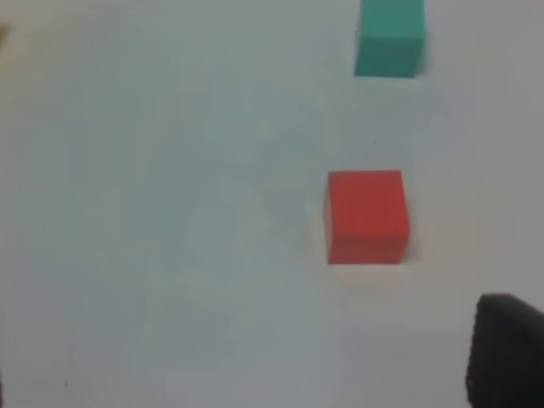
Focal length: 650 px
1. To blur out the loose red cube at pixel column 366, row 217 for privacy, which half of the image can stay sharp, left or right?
Left
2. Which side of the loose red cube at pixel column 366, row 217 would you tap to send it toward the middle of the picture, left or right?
Right
